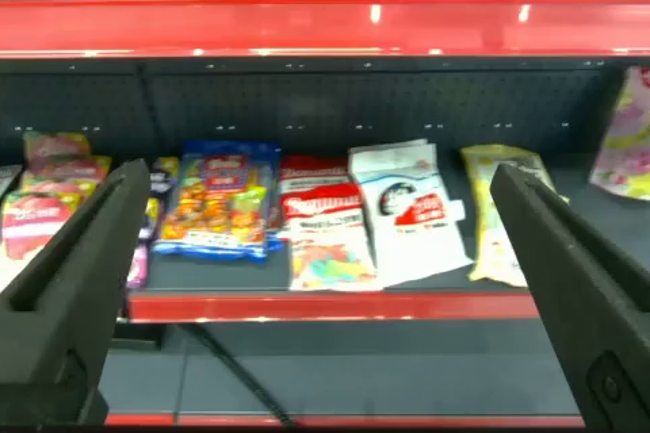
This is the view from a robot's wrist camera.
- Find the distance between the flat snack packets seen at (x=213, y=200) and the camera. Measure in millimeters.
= 684
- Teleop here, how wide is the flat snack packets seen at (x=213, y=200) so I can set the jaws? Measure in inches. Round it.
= 7
